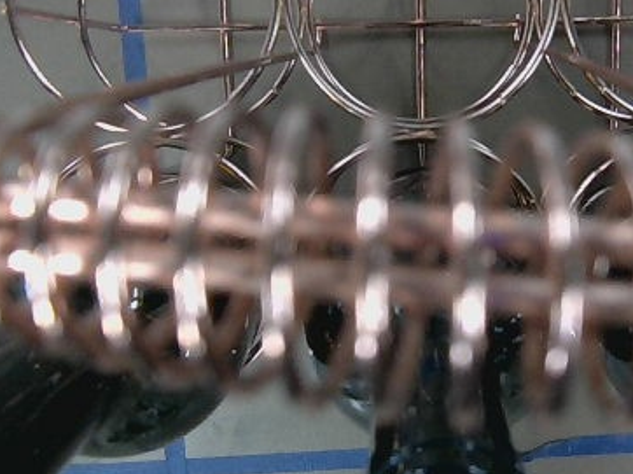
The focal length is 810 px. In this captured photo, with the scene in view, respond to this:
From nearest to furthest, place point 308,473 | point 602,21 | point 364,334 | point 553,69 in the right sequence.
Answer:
1. point 364,334
2. point 553,69
3. point 602,21
4. point 308,473

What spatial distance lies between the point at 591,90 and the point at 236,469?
0.246 metres

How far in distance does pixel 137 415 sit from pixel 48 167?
3.67 inches

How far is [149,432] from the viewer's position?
0.224 m

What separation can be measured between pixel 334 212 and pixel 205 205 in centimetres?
2.0

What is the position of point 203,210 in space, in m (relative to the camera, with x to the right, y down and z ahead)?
(-0.017, -0.004, 0.127)

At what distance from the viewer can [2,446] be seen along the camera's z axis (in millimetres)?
147

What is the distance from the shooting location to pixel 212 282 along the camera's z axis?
5.06 inches

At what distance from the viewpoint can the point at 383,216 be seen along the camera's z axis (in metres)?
0.123

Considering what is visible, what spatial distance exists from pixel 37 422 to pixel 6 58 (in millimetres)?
273

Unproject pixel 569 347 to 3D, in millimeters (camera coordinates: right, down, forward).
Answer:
(41, 18, 129)

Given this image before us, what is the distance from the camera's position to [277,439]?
39.9 centimetres

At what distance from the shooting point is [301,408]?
0.381 metres

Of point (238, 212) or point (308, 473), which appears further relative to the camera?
point (308, 473)

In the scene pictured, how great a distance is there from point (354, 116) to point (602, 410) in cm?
18.3

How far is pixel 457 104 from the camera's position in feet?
1.183

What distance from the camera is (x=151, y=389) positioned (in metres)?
0.211

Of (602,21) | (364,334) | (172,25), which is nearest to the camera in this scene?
(364,334)

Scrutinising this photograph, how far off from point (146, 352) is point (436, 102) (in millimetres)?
224

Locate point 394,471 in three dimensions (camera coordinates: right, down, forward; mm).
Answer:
(14, 43, 148)

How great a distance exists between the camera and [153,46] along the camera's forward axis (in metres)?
0.376

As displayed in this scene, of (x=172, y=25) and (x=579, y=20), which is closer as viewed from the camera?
(x=579, y=20)

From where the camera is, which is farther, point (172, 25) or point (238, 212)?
point (172, 25)
